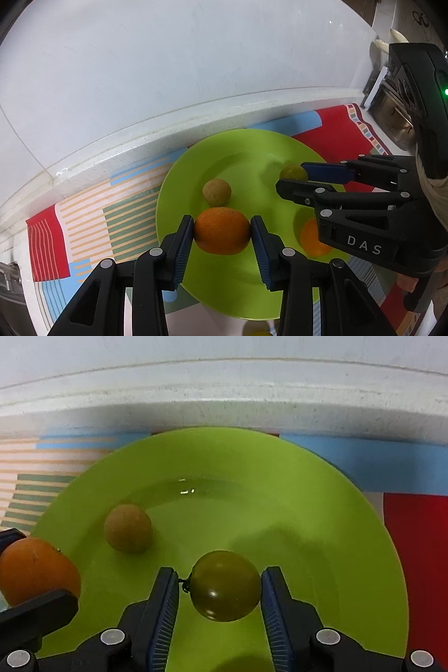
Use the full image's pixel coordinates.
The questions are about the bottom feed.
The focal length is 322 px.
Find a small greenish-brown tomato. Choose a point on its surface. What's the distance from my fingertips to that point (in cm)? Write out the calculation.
Where the fingertips would meet: at (221, 578), depth ≈ 12.9 cm
Small greenish-brown tomato: at (225, 585), depth ≈ 11.3 cm
Ahead = object depth - fingertip depth = 11.3 - 12.9 = -1.6 cm
Right of the fingertips ≈ 0.1 cm
Down from the fingertips ≈ -0.2 cm
Straight-line distance = √(ahead² + right² + down²) = √((-1.6)² + 0.1² + (-0.2)²) = 1.6 cm
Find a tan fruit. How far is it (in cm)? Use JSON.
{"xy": [126, 526], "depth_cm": 16.7}
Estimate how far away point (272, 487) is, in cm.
17.9
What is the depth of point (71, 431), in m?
0.23
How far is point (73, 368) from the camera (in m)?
0.20
